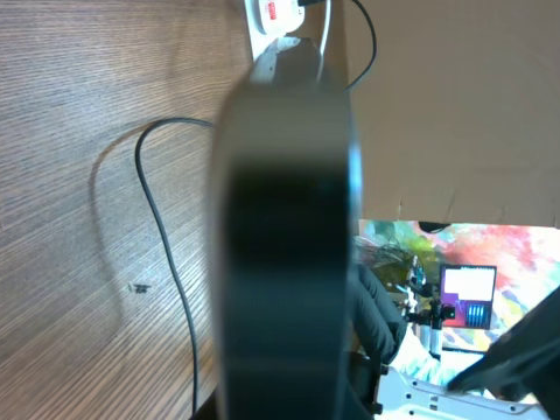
(1) How far back from the lens is the point at (366,93)?
Solution: 0.830 metres
(2) Which one is closer to the lens, the point at (537,28) or the point at (109,37), in this image?
Solution: the point at (109,37)
(3) For this image, determine the depth of the point at (501,29).
Solution: 0.691 metres
